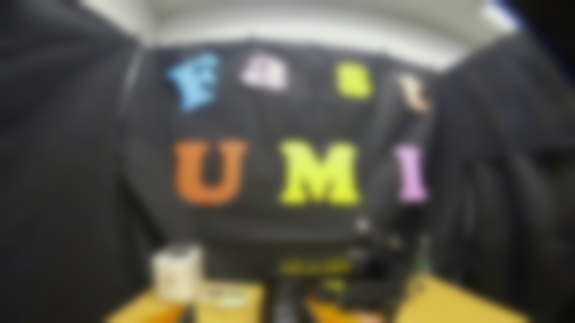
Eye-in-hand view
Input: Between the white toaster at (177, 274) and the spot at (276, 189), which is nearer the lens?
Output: The white toaster at (177, 274)
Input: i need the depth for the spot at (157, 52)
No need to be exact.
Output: 39 inches
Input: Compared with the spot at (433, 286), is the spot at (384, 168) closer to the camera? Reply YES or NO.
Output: NO
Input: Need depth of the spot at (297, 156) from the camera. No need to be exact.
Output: 37 inches
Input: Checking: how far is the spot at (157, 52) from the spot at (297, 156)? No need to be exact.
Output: 38 inches
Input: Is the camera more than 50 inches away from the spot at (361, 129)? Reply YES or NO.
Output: NO
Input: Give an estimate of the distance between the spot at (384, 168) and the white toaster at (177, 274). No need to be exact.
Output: 36 inches
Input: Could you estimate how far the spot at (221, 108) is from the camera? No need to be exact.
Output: 39 inches
